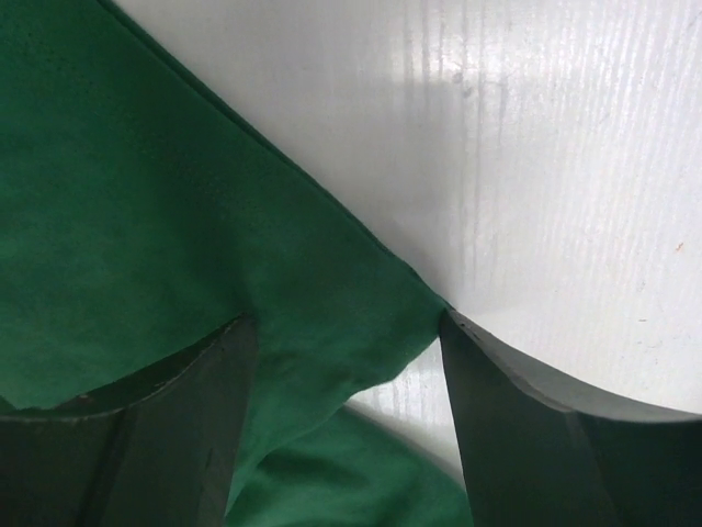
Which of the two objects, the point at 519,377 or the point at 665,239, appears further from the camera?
the point at 665,239

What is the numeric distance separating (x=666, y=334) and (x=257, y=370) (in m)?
0.158

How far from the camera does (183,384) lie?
8.5 cm

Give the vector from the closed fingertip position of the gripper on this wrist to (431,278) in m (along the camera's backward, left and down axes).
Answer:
(-0.001, -0.029, -0.014)

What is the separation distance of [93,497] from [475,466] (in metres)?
0.084

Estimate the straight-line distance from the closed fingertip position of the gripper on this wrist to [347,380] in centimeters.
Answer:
2.6

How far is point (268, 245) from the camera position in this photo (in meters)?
0.133

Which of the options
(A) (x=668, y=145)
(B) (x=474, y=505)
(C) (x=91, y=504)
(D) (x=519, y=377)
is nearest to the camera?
(C) (x=91, y=504)

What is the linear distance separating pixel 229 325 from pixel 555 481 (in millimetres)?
93

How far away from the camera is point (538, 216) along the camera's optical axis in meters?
0.140

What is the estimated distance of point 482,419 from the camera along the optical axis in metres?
0.101

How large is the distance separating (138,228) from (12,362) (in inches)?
2.56

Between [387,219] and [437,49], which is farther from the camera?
[387,219]

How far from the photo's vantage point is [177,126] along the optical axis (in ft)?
0.382

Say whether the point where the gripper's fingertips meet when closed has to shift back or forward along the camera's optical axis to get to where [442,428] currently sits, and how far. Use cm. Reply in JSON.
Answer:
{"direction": "forward", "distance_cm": 3.8}

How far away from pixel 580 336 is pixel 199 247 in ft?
0.472

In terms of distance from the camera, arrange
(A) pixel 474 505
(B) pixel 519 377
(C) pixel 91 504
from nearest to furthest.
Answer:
(C) pixel 91 504 < (B) pixel 519 377 < (A) pixel 474 505

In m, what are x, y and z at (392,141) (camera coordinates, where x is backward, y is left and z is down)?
(-0.127, -0.012, -0.038)

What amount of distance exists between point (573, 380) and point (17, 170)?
0.150 m

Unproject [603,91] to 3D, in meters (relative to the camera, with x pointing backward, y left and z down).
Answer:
(-0.121, -0.072, -0.051)

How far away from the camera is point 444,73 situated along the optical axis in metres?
0.118

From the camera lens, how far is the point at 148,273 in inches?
5.35

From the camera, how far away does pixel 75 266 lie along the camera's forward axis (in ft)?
0.433

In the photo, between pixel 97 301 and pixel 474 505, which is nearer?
pixel 474 505

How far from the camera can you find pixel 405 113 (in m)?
0.123

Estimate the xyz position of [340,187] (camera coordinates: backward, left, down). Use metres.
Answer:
(-0.134, 0.004, -0.026)

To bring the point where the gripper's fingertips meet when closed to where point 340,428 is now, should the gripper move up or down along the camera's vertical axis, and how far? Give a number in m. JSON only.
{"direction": "down", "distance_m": 0.048}
